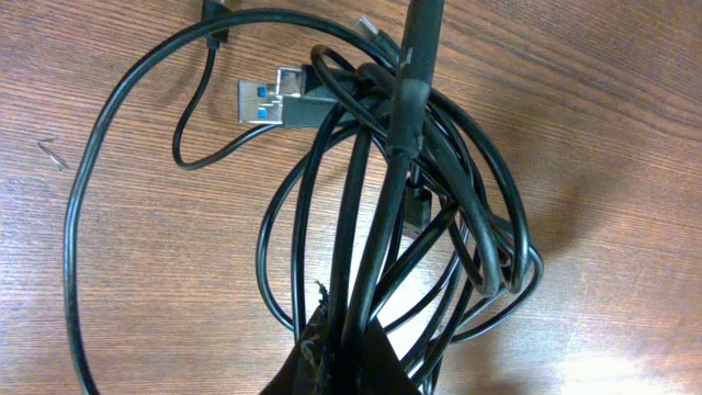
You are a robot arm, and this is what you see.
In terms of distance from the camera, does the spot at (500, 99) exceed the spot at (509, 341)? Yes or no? no
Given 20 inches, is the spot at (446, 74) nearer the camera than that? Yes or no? yes
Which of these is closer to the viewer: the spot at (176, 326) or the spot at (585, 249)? spot at (176, 326)
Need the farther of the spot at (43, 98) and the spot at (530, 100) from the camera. spot at (530, 100)
